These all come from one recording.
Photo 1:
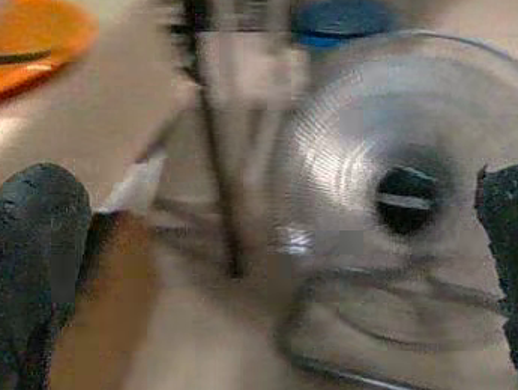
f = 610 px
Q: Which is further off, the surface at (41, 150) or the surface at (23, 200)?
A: That would be the surface at (41, 150).
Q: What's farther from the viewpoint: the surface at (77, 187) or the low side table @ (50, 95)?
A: The low side table @ (50, 95) is the farther one.
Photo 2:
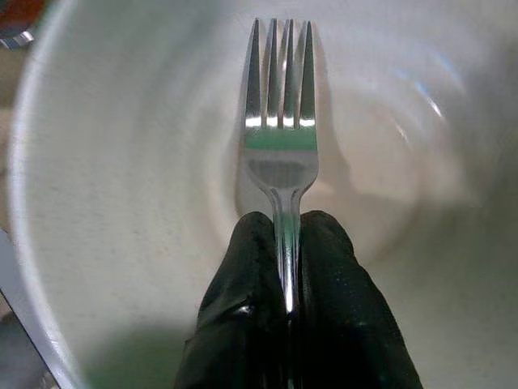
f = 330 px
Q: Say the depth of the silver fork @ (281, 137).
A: It's 116mm away.
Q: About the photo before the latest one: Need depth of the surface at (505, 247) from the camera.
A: Looks like 94mm.
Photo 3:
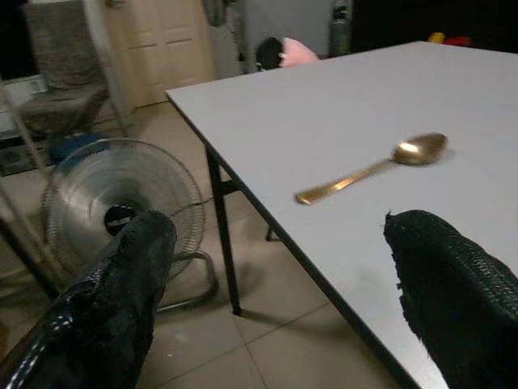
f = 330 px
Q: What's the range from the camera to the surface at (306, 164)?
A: Depth: 368mm.
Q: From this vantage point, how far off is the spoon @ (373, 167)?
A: Around 340mm.
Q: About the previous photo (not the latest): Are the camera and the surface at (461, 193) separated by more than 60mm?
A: yes
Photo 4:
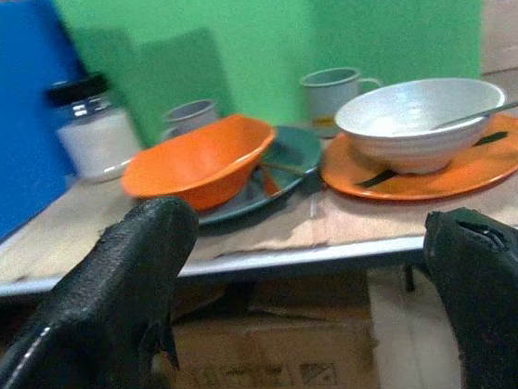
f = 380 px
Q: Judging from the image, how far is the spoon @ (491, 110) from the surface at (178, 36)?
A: Somewhere around 445mm.
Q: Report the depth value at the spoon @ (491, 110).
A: About 303mm from the camera.
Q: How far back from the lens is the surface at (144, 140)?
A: Depth: 665mm.
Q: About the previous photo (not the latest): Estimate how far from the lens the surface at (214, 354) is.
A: Looks like 876mm.
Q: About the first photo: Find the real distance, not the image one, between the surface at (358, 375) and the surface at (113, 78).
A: 630mm or so.
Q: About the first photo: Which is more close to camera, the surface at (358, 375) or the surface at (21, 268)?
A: Looks like the surface at (21, 268).
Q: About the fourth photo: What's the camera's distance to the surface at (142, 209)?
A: It's roughly 84mm from the lens.
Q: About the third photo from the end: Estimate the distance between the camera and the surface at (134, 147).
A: 117mm.
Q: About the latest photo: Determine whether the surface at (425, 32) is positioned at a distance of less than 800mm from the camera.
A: yes
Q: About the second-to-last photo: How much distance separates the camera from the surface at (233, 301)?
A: It's about 944mm away.
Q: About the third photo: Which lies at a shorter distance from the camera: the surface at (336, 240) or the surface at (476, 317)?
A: That's the surface at (476, 317).
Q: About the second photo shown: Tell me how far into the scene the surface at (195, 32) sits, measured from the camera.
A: The surface at (195, 32) sits about 115mm away.
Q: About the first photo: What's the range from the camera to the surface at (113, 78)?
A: Maybe 485mm.
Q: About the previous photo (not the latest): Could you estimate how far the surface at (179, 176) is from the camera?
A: 912mm.
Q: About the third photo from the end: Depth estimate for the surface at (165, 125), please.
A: It's roughly 123mm from the lens.
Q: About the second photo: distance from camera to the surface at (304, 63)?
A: 121mm, roughly.
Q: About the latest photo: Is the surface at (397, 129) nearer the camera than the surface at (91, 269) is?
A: no
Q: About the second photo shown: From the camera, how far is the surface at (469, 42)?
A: The camera is 114mm from the surface at (469, 42).
